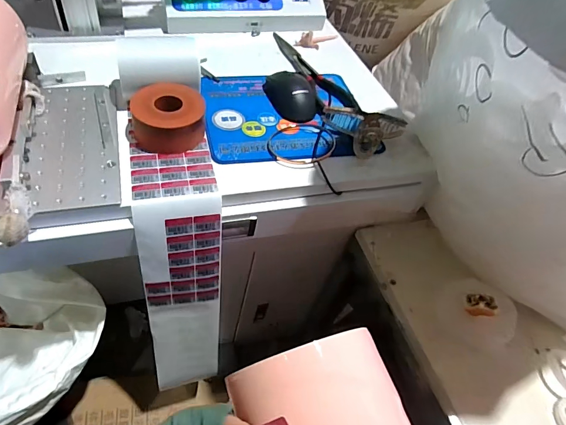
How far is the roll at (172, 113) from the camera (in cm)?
50.1
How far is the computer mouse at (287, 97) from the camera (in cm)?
57.4
